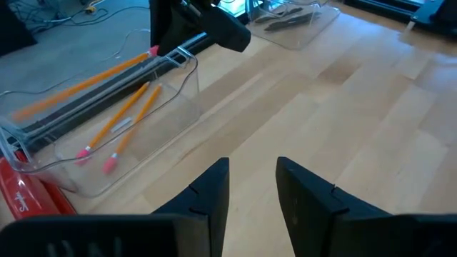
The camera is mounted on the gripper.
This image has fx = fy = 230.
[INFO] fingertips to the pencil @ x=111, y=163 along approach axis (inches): 8.8
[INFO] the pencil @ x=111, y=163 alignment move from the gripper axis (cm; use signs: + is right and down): [-19.7, 11.5]
